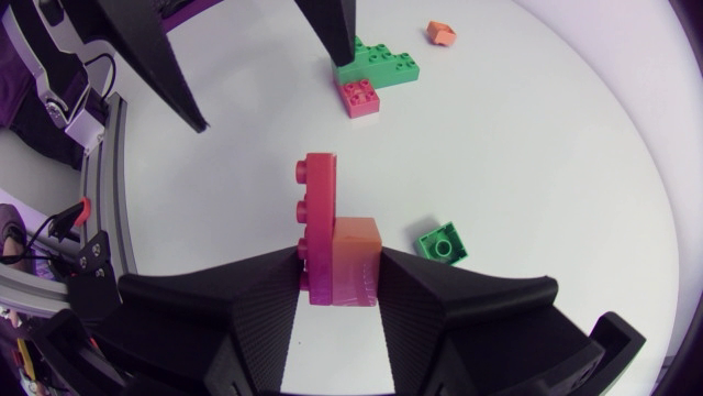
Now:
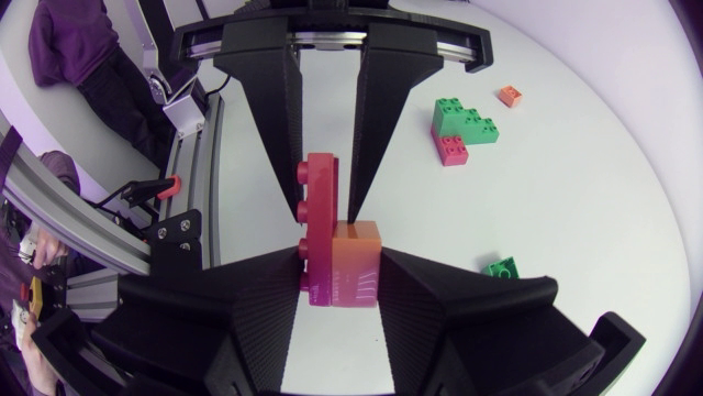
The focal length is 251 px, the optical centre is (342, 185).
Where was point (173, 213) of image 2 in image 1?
[88, 239]
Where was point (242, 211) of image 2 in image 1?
[146, 219]
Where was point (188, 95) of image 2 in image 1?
[83, 108]
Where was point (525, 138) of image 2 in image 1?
[456, 70]
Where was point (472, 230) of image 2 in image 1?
[395, 192]
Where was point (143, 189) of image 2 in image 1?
[63, 220]
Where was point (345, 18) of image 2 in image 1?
moved
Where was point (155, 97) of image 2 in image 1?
[55, 121]
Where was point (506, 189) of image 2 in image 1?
[436, 134]
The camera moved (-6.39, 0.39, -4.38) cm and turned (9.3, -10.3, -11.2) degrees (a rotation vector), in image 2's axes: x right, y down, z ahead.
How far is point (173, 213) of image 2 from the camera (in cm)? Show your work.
Same point in image 1: (88, 239)
Lens distortion: too large to triangulate
Estimated depth ≈ 26.4 cm
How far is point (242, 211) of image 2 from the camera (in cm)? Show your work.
Same point in image 1: (146, 219)
Lens distortion: too large to triangulate
Estimated depth ≈ 29.8 cm
